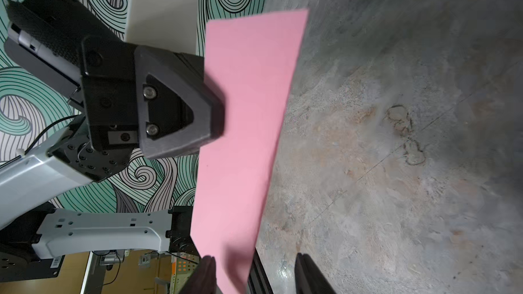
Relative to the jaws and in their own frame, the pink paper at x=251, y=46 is 1 mm left, 91 mm up and 17 mm forward.
